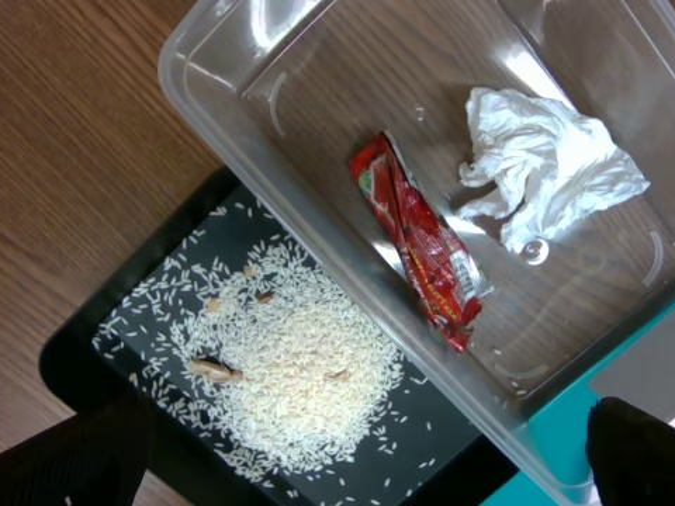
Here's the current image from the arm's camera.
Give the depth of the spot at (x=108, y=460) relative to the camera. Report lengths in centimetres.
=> 8.3 centimetres
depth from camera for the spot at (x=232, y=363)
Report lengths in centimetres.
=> 31.9 centimetres
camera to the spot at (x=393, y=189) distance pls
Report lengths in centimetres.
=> 26.8 centimetres
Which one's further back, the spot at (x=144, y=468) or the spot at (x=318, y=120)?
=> the spot at (x=318, y=120)
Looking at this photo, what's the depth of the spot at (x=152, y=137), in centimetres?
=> 29.4 centimetres
